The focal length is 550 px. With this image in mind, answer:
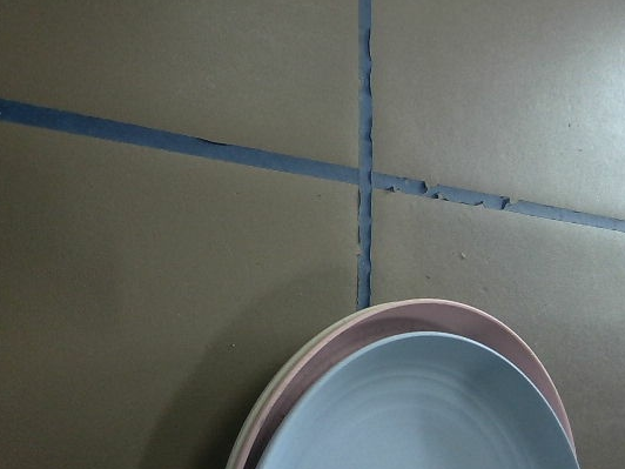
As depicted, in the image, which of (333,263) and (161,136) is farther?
(333,263)

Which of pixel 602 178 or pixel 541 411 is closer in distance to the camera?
pixel 541 411

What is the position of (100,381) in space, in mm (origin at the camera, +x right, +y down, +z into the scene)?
(-95, 66, 243)

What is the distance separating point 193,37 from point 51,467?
215 mm

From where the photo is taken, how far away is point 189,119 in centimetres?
28.0

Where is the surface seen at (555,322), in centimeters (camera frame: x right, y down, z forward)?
(17.8, 6.5, 40.0)

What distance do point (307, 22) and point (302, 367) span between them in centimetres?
19.9

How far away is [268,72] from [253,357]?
156 millimetres

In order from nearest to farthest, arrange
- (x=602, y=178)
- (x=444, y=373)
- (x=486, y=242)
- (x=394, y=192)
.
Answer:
(x=444, y=373) → (x=394, y=192) → (x=486, y=242) → (x=602, y=178)

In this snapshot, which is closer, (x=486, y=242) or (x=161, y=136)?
(x=161, y=136)

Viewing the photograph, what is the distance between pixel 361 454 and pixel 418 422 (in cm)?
4.1

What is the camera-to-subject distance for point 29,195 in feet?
0.784

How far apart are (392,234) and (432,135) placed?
77 millimetres

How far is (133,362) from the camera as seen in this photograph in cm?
25.1

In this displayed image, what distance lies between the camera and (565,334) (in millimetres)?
404

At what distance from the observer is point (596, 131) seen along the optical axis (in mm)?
456

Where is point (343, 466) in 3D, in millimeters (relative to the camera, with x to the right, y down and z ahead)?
(16, 120, 281)

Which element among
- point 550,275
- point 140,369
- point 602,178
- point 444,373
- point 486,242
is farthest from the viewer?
point 602,178

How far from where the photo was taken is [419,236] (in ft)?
1.135

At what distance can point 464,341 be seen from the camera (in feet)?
0.994

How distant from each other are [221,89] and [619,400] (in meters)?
0.380

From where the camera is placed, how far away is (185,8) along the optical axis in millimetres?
287

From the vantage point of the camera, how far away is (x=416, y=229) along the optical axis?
13.58 inches
